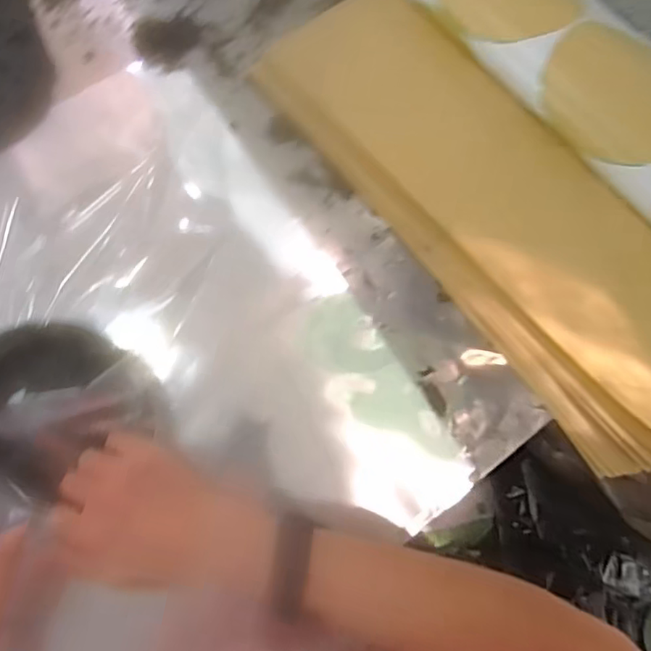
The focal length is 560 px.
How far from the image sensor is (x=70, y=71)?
1.628 feet

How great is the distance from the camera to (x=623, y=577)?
2.686 ft

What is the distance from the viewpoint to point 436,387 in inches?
20.16

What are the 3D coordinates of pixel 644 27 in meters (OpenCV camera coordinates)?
(0.330, -0.319, 0.597)

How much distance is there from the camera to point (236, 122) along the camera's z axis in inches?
20.51

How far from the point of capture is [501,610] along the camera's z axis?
36.9 centimetres

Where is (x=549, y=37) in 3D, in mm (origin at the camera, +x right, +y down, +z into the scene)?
(215, -284, 539)

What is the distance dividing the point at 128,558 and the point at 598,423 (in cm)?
38.4

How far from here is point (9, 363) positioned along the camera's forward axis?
1.349 ft

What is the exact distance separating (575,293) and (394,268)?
5.73 inches

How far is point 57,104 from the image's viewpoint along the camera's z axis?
48.8 cm

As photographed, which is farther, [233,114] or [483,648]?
[233,114]

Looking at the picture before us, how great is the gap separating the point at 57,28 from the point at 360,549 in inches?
21.55

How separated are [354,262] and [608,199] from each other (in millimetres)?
245

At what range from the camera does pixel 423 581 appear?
0.390 metres

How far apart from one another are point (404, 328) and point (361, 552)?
19.0 cm

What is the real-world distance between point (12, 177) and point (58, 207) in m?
0.071

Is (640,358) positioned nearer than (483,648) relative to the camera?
No

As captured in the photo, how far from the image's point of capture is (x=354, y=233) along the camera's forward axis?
52.2 cm

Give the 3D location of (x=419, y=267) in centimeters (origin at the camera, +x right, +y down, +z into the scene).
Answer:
(8.2, -6.0, 53.2)
